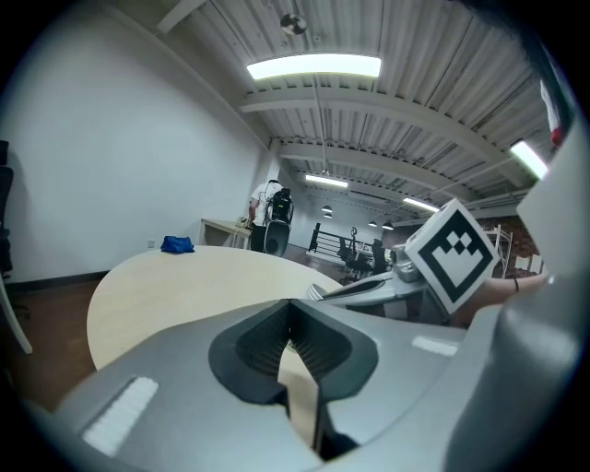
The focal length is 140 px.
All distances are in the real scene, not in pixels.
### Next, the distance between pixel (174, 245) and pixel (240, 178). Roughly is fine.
2.14 m.

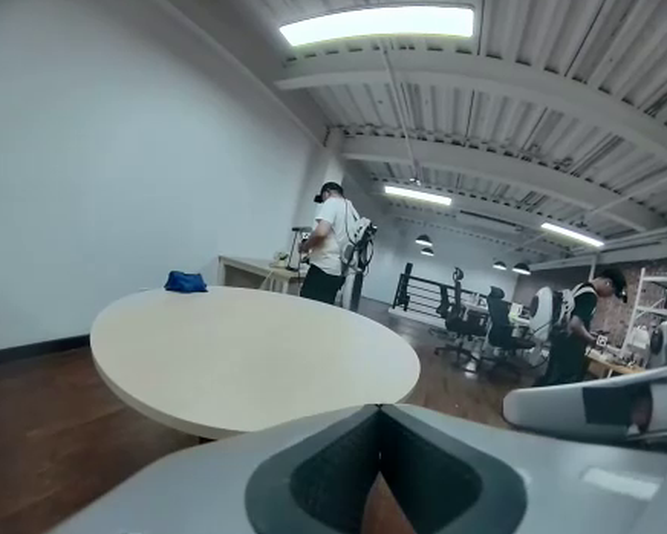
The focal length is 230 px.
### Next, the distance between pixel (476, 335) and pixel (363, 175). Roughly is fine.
3.37 m.

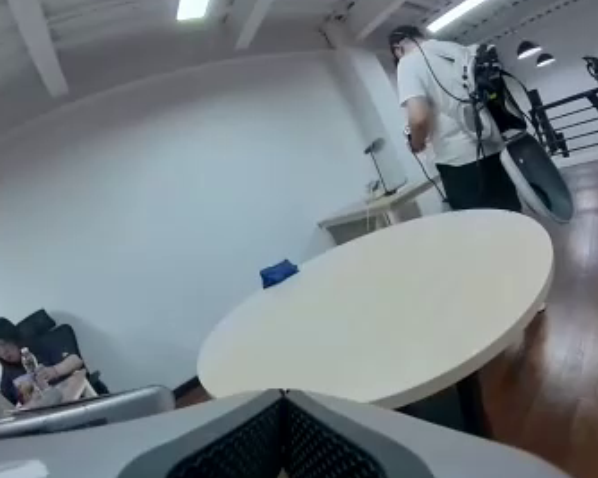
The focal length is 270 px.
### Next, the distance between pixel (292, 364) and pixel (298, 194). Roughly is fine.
2.11 m.

